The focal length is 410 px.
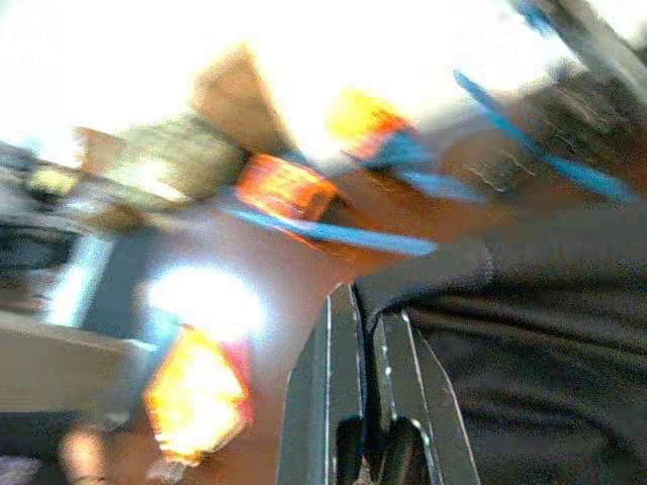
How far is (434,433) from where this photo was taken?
0.054m

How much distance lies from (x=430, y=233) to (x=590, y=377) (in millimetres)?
315

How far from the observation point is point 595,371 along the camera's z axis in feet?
0.329

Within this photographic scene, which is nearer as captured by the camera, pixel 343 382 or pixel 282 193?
pixel 343 382

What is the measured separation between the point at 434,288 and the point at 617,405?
0.194ft

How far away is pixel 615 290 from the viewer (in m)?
0.095

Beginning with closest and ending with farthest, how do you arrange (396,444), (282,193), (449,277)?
(396,444), (449,277), (282,193)

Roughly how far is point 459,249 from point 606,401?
5.6cm

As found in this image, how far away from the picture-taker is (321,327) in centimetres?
7.3

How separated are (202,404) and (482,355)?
482 mm

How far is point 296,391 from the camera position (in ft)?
0.208

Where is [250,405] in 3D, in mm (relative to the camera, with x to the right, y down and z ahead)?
(-87, 188, 467)

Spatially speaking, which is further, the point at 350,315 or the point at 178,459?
the point at 178,459

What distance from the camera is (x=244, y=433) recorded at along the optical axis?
456 millimetres

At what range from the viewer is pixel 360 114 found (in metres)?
0.427

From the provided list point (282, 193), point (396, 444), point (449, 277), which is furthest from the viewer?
point (282, 193)

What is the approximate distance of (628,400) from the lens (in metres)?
0.099

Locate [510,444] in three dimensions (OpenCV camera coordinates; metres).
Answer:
(0.045, 0.050, 0.099)

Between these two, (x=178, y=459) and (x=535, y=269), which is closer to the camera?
(x=535, y=269)

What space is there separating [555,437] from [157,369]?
2.004 feet

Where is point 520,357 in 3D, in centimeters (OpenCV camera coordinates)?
(4.7, 2.8, 9.9)

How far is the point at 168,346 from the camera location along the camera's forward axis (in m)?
0.617
